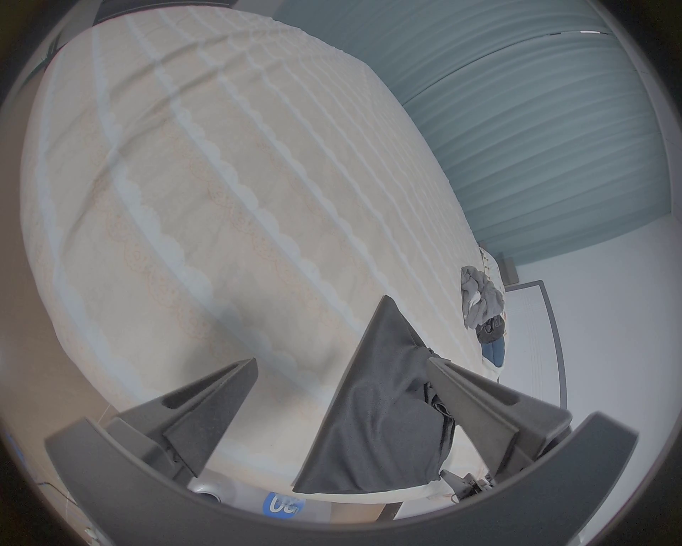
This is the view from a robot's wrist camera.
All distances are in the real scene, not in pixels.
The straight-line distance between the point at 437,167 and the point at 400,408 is 1099 millimeters.
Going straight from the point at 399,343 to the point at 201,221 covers 243 millimeters.
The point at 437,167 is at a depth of 855 millimeters.
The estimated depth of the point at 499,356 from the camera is 563 millimeters.
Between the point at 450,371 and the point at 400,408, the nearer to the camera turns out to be the point at 450,371.
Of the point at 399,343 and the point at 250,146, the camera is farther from the point at 399,343.
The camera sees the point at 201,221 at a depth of 115 millimeters.
